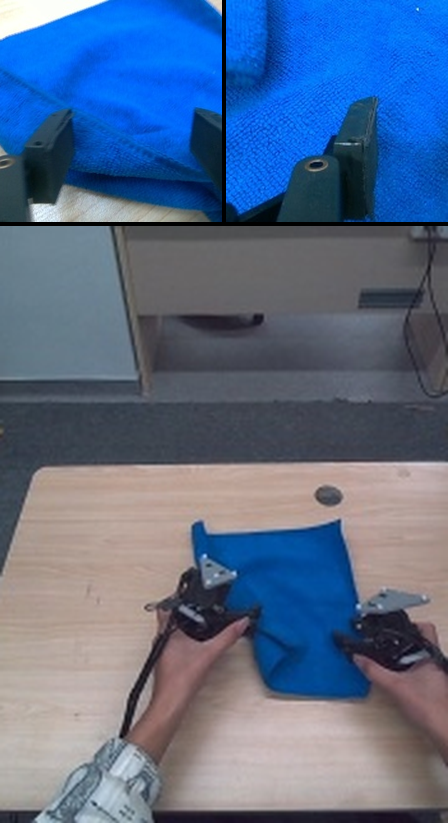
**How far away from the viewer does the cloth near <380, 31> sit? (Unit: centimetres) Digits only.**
13.1

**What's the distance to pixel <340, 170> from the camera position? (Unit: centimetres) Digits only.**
7.2

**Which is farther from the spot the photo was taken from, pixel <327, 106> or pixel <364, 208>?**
pixel <327, 106>

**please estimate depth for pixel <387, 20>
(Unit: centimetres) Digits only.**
13.5

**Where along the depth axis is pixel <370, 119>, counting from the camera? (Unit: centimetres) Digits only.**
8.2

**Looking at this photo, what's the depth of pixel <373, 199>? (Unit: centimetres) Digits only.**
7.9

